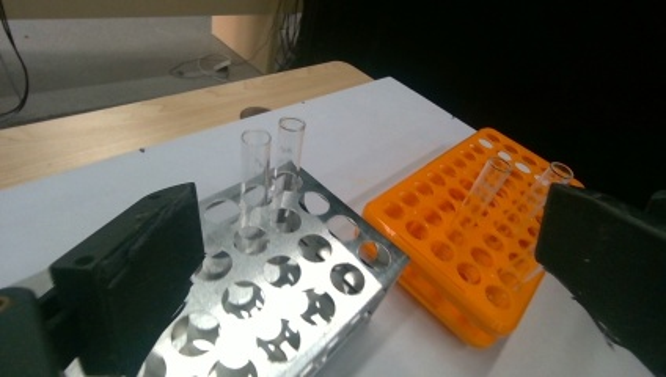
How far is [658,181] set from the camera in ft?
2.71

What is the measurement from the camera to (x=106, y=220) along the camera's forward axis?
0.802ft

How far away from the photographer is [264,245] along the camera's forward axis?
0.17 meters

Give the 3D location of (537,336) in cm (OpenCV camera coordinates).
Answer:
(16.1, 11.6, 26.6)

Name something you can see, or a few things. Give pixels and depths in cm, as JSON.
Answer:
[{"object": "rack", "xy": [314, 275], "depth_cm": 16.9}]

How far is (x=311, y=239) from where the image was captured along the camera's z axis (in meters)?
0.19

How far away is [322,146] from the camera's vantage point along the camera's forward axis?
0.38m

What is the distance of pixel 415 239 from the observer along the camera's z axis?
239 millimetres

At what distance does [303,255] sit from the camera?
0.581 ft

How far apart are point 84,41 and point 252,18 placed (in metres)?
0.87

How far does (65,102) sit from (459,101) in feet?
4.98

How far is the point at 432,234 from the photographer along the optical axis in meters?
0.25

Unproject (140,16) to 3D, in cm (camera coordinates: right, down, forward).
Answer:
(-75.1, -67.4, 132.3)

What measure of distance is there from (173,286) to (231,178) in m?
0.24

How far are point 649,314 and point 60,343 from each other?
10.4 centimetres

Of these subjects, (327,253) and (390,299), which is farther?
(390,299)

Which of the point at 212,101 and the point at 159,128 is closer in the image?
the point at 159,128

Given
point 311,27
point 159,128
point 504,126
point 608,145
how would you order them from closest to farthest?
1. point 159,128
2. point 608,145
3. point 504,126
4. point 311,27
